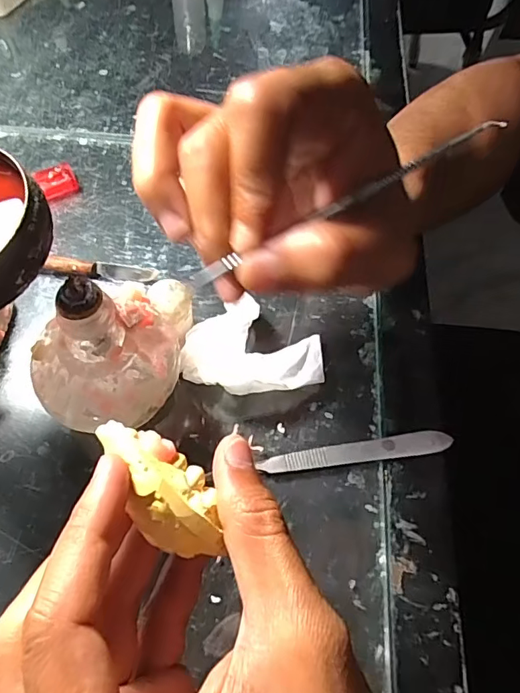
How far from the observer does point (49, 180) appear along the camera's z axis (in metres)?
0.337

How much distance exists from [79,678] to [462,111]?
0.340m

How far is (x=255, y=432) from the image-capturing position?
0.282m

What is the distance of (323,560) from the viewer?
0.842ft

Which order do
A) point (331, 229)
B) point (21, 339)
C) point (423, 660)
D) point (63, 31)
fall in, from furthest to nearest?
1. point (63, 31)
2. point (21, 339)
3. point (423, 660)
4. point (331, 229)

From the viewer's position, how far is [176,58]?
42.9 centimetres

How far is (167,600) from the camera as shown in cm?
16.7

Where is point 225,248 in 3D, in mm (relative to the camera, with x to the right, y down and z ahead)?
(-13, -34, 165)

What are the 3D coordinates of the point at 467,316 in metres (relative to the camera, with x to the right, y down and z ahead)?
(0.502, -0.081, 1.277)

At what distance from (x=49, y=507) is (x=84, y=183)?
237 mm

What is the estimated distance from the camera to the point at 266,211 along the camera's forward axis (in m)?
0.155

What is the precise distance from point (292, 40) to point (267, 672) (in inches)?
19.34

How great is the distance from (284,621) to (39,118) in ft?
1.357

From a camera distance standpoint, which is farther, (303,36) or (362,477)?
(303,36)

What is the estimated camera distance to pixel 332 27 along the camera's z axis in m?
0.462

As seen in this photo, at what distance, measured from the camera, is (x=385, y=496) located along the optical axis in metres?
0.274

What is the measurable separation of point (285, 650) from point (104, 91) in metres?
0.432

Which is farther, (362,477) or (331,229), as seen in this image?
(362,477)

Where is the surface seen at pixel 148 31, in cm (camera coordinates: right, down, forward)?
(-10.9, -30.5, 44.5)

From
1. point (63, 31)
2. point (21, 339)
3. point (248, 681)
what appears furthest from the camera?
point (63, 31)

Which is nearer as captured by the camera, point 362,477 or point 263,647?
point 263,647

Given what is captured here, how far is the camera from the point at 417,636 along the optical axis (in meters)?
0.246
